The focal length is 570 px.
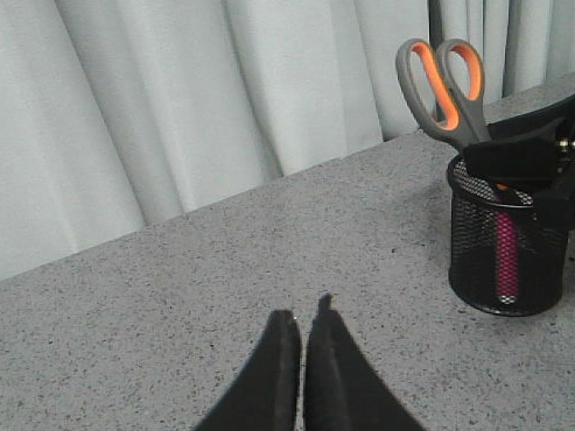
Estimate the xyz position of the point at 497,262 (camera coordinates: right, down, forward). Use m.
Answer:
(0.142, 0.032, 0.389)

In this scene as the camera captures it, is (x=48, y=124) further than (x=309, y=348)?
Yes

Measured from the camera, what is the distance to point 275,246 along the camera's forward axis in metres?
0.517

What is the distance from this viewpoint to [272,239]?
1.727ft

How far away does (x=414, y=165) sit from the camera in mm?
602

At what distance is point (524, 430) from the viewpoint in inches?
13.32

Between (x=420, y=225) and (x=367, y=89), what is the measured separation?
0.182 meters

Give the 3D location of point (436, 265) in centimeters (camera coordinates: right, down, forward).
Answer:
(12.1, 4.0, 46.7)

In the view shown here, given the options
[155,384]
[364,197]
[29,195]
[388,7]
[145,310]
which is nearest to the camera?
[155,384]

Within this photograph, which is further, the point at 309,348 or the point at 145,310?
the point at 145,310

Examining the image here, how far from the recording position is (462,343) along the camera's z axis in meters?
0.396

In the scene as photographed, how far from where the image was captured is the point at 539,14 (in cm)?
69.2

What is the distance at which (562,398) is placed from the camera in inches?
13.83

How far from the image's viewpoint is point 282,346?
95 mm

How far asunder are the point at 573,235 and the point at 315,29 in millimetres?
295

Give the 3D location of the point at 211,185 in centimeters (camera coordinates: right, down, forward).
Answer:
(-7.7, -3.0, 58.4)

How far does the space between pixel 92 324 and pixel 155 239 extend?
11.0cm

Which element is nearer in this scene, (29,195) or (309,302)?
(309,302)

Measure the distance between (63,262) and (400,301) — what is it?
0.307 meters

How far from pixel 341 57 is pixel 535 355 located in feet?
1.100

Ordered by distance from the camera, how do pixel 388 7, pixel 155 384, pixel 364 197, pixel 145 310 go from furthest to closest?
pixel 388 7 > pixel 364 197 > pixel 145 310 > pixel 155 384

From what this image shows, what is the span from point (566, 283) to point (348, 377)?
0.396 meters

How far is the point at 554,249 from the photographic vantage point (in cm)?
37.9
